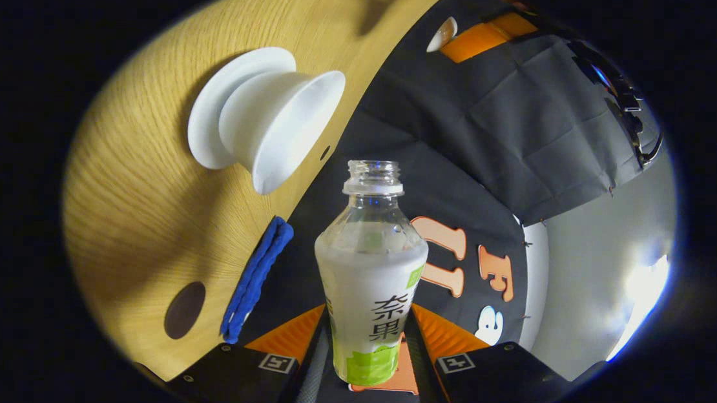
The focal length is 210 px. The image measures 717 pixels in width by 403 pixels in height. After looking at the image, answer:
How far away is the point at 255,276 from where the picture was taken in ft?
0.961

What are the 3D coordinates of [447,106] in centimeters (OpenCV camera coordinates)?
(33.3, -42.1, 66.7)

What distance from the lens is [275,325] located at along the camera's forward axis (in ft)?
1.276

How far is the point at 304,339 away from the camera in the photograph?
8.3cm

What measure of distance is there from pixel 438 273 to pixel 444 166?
1.965 feet

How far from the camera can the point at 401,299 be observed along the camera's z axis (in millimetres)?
87

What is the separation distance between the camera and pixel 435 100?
66.1cm

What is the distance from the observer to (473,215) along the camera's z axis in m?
0.863

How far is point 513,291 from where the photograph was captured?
744 mm

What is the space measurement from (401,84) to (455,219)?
2.102ft

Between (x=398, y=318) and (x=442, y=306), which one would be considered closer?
(x=398, y=318)

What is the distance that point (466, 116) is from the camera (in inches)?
26.72

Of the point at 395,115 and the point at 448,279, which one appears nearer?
the point at 448,279

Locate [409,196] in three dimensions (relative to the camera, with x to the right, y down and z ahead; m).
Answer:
(0.185, -0.024, 0.744)

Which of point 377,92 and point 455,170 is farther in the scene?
point 455,170

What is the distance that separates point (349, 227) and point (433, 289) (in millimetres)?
611

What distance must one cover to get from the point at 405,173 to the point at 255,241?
25.57 inches

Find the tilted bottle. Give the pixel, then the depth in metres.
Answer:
[371,275], 0.079 metres
